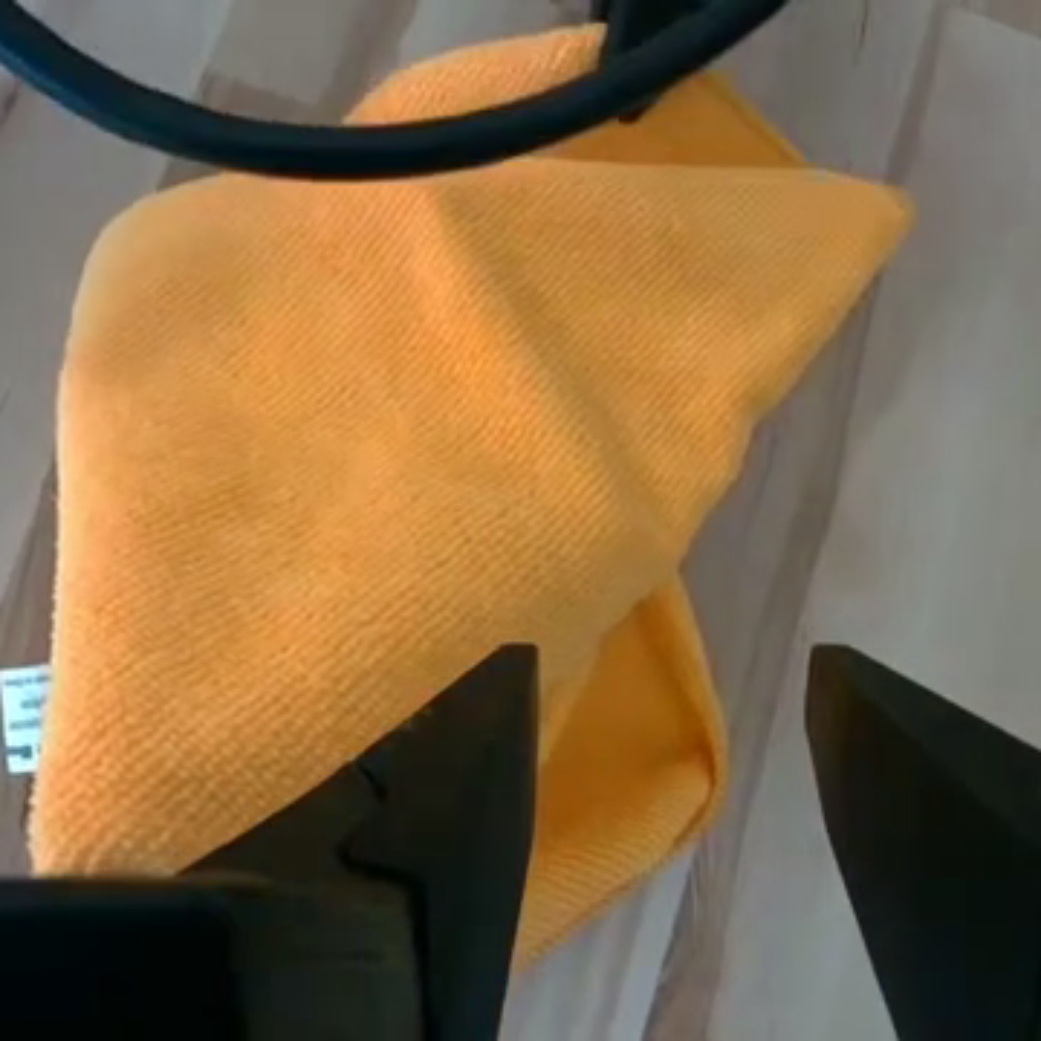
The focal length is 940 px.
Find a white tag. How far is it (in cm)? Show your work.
Location: (21, 680)
Edge pixels: (23, 669), (23, 773)
Span in the image = 773 - 669 = 104 px
Actual span ≈ 2.4 cm
Depth = focal length · actual span / span in the image = 940 · 2.4 / 104 = 21.7 cm
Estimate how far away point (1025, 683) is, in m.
0.248
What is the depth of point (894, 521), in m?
0.247
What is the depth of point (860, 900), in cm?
9.0
